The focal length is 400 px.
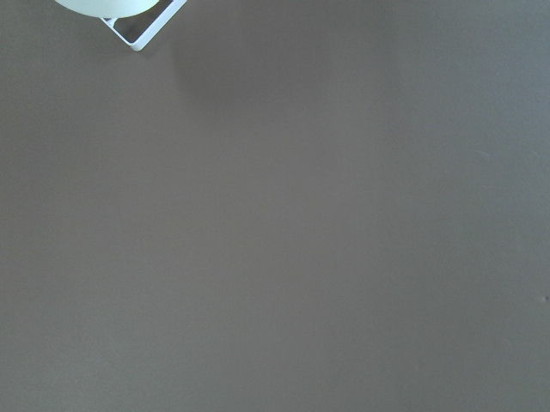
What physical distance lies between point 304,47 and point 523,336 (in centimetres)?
31.2

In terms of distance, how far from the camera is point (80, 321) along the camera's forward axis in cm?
33.8

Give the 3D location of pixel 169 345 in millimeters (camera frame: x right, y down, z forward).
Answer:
(-90, 117, 341)

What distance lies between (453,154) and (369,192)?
77 mm

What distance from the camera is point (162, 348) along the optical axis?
341 mm

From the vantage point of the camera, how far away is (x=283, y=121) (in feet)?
1.088

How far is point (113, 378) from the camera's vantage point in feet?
1.121

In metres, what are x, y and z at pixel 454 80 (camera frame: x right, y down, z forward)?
(0.149, -0.107, 0.333)

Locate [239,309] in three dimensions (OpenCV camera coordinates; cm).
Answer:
(-3.1, 8.6, 34.1)

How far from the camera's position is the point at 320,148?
1.095ft

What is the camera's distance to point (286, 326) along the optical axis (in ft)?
1.123

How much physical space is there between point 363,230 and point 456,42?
174mm

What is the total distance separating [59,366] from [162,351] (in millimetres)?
89

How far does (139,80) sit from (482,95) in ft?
0.934

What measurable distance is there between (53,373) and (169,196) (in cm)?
18.2

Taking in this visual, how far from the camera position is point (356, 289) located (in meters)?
0.342

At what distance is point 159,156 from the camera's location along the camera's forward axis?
1.087ft

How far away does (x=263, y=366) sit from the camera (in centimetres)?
34.4
